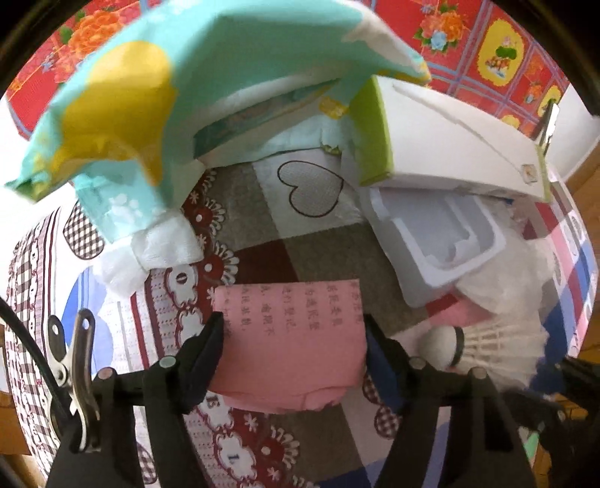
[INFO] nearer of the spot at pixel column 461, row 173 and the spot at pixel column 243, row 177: the spot at pixel column 461, row 173
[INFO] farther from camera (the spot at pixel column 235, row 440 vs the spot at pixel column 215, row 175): the spot at pixel column 215, row 175
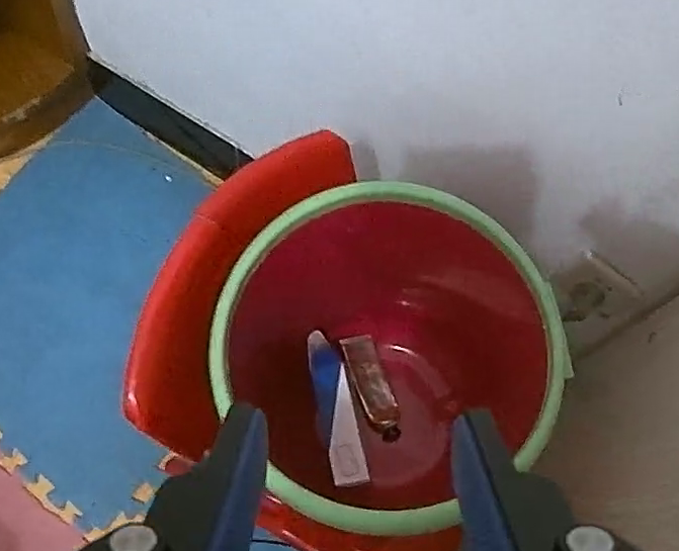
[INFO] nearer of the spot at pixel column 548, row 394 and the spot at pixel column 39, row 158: the spot at pixel column 548, row 394
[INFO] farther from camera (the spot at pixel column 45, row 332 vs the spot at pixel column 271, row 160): the spot at pixel column 45, row 332
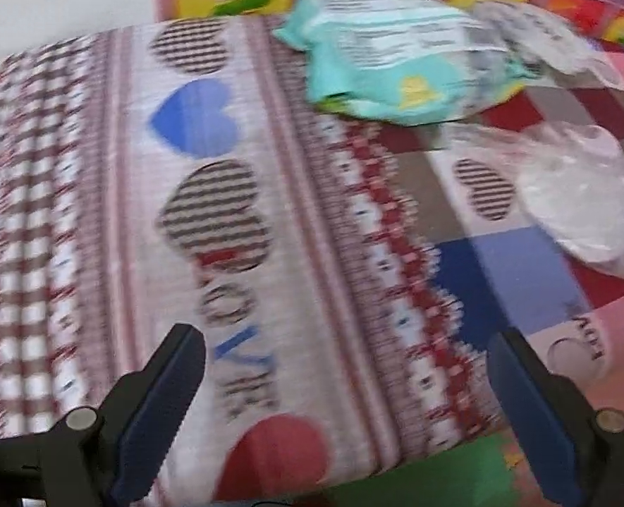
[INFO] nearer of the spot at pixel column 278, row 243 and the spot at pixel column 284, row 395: the spot at pixel column 284, row 395
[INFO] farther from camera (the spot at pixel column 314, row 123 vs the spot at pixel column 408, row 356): the spot at pixel column 314, row 123
